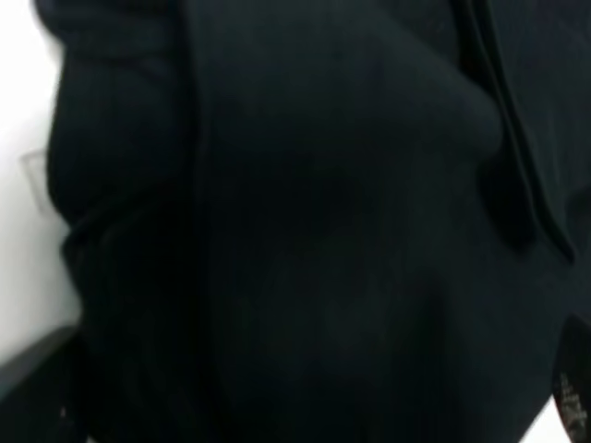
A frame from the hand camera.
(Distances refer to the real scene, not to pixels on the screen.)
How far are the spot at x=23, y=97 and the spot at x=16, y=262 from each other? About 3 cm.
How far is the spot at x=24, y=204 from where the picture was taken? About 10 cm.
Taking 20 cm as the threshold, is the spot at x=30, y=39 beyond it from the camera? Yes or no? No.
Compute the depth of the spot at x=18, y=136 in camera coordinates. About 10 cm.
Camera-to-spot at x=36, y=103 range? About 10 cm.
